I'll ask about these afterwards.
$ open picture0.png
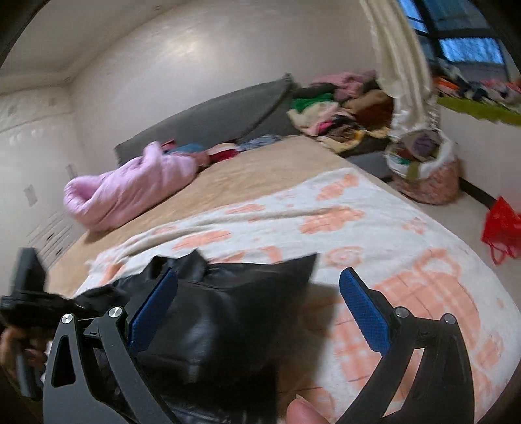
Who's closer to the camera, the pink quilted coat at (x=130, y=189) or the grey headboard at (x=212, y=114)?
pink quilted coat

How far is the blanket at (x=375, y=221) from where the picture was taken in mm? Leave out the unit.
366

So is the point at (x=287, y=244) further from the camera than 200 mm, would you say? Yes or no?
Yes

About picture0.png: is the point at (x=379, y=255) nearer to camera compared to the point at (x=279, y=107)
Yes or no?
Yes

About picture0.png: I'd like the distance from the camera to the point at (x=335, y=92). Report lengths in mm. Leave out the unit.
1311

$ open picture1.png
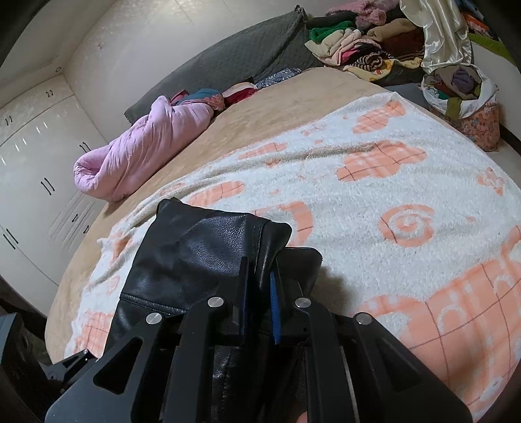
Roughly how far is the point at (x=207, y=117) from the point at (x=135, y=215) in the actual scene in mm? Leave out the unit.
871

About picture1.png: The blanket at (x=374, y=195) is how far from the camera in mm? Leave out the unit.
218

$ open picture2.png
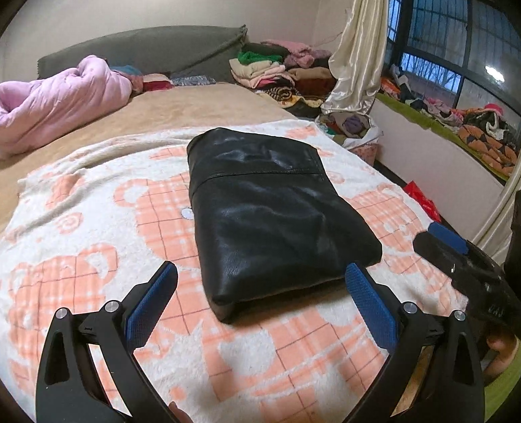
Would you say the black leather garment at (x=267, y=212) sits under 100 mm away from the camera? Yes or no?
No

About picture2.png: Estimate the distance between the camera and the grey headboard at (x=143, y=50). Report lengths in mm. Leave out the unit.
1193

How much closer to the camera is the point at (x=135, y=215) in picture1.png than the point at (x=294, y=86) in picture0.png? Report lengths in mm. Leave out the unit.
1207

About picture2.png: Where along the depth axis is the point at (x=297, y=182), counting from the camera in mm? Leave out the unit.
272

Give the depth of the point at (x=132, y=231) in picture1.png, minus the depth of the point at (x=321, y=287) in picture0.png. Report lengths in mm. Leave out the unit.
217

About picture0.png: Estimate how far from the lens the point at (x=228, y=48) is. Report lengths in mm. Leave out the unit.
1615

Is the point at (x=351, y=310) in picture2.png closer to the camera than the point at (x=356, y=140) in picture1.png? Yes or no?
Yes

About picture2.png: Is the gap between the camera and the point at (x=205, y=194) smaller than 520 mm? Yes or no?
Yes

